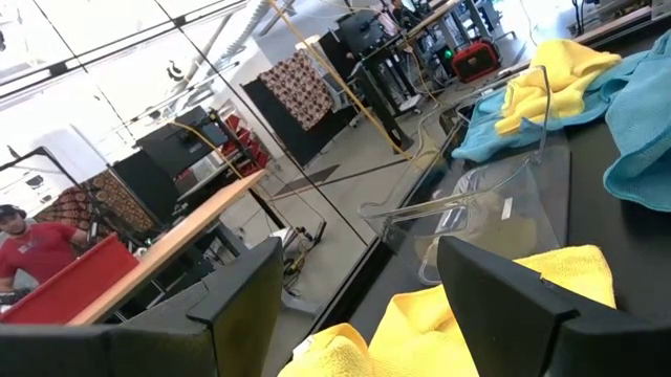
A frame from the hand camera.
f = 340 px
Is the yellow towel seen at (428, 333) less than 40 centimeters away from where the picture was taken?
yep

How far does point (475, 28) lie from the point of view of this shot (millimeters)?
3708 millimeters

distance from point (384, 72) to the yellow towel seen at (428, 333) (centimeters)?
380.0 centimeters

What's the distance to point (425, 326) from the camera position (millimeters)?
291 millimeters

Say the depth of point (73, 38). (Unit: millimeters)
3227 millimeters

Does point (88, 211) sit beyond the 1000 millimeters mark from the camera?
yep

